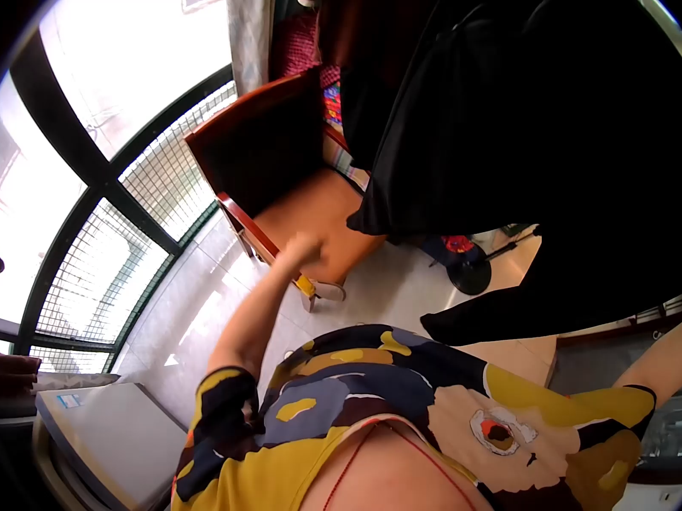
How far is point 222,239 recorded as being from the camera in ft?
4.820

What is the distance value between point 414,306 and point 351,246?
690 mm

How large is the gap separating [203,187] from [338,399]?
4.500ft

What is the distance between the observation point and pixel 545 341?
1.495m

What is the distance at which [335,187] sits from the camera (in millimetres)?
1135

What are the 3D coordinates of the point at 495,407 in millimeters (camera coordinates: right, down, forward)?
(168, 166, 216)

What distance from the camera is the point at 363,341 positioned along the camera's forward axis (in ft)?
1.751

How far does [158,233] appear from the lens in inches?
42.88

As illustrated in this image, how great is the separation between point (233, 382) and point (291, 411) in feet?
0.353

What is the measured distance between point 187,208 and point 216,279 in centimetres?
48.7

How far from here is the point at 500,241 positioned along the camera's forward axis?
1692 millimetres

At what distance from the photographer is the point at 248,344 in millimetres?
353

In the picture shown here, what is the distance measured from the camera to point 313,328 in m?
1.368

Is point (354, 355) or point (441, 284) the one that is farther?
point (441, 284)

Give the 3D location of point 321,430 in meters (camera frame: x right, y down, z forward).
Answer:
(-0.018, 0.142, 0.180)

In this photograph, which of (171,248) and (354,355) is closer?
(354,355)

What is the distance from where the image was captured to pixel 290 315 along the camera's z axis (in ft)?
4.412

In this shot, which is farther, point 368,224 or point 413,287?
point 413,287

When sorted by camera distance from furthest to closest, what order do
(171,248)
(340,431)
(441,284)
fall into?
(441,284)
(171,248)
(340,431)

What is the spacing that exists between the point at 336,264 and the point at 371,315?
0.561m

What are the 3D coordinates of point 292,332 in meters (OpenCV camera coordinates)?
(-0.268, 0.416, 1.371)

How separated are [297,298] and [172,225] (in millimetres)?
790

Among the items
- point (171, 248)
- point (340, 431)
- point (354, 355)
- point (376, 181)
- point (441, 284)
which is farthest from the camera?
point (441, 284)
